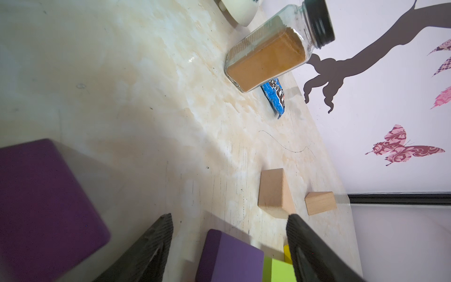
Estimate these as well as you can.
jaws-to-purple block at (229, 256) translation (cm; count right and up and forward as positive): [+0.2, -3.7, +0.2]
